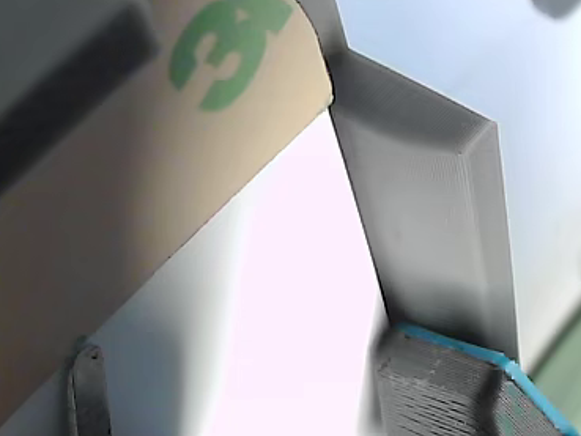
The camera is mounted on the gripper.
As far as I can tell, the spot at (255, 121) is 108 millimetres from the camera.
The direct distance between the spot at (255, 121) and the spot at (388, 280) works out to 42 millimetres.
The spot at (550, 115) sits 384 millimetres from the camera.
In the depth comparison of the spot at (388, 280) and the spot at (129, 59), the closer one is the spot at (129, 59).
From the viewpoint of this photo, the spot at (411, 35) is 296 millimetres away.
Between the spot at (148, 147) and the spot at (299, 166), the nearer to the camera turns out to be the spot at (148, 147).
A straight line from the spot at (129, 59) to the spot at (148, 147) would be 28 millimetres long.
